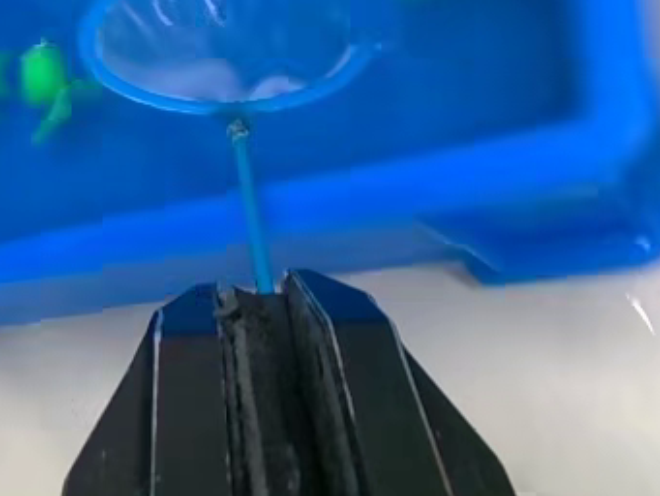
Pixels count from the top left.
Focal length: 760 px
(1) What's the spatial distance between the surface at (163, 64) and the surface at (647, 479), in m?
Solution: 0.159 meters
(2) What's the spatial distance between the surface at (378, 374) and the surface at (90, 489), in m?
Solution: 0.027 meters
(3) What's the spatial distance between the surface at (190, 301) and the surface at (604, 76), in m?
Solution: 0.091 meters
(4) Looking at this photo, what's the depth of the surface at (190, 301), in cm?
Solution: 7.9 centimeters
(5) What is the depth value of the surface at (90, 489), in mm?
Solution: 60 millimeters
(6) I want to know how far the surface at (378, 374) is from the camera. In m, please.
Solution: 0.069 meters
